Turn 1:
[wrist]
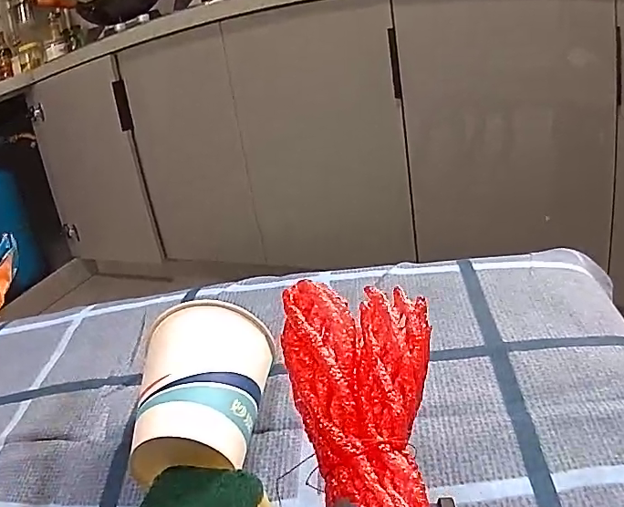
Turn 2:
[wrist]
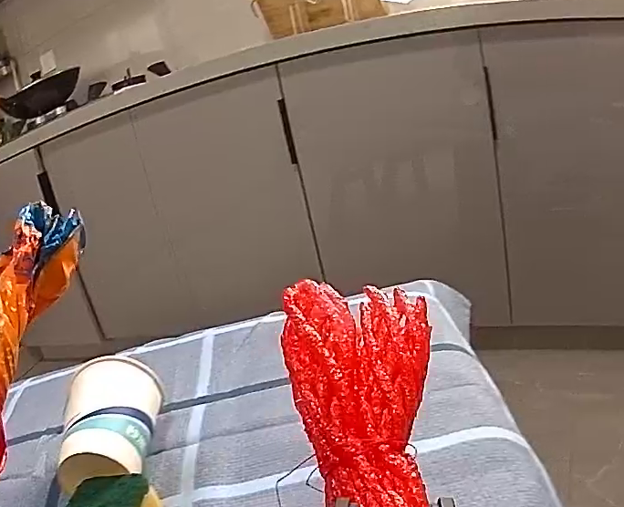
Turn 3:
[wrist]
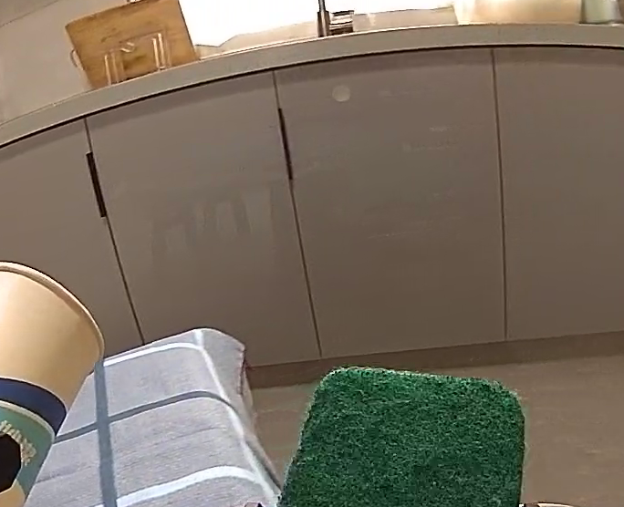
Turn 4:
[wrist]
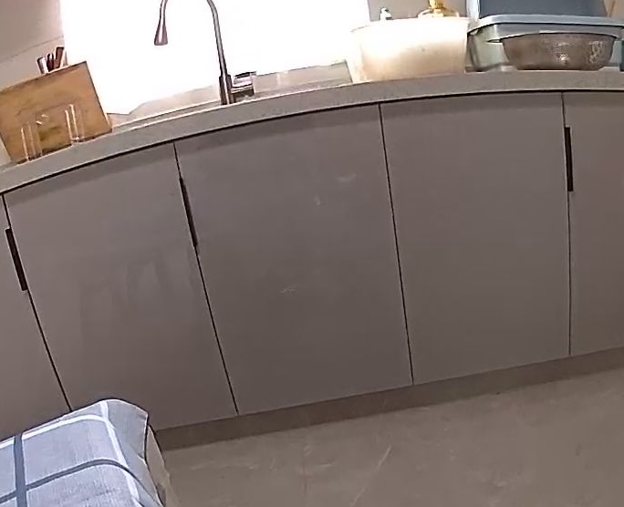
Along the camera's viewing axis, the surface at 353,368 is 51 inches out.
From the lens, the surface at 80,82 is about 60 inches away.
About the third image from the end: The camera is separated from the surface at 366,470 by 5 inches.
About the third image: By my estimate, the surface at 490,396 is 5 inches from the camera.
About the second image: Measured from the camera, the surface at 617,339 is 44 inches away.
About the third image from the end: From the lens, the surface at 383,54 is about 43 inches away.
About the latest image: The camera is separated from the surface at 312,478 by 45 inches.
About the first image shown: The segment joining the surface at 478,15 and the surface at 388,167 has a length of 15 inches.
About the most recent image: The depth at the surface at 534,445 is 43 inches.
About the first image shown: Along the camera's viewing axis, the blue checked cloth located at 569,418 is 10 inches out.
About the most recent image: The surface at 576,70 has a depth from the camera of 43 inches.
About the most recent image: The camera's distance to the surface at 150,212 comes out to 47 inches.
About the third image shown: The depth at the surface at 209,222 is 48 inches.
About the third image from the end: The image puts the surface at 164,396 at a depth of 15 inches.
